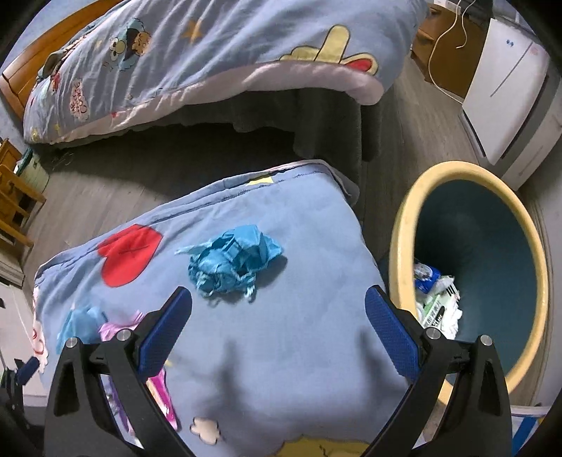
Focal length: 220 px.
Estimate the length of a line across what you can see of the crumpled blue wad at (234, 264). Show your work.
Physical span ≈ 5.4 cm
Edges: (222, 233), (248, 299)
Span in the image = sqrt((248 - 222)^2 + (299 - 233)^2) = 71 px
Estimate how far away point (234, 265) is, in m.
0.15
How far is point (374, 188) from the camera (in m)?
0.47
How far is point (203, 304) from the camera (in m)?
0.17
